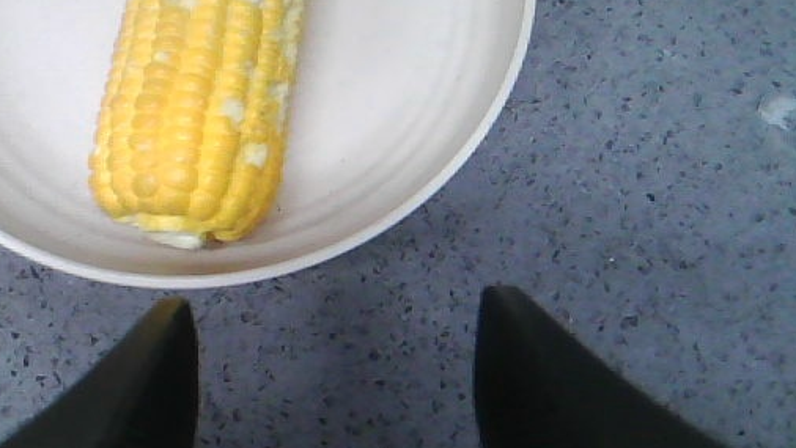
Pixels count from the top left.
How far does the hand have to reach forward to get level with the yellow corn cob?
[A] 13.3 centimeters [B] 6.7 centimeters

B

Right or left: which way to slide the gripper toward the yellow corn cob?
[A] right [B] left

B

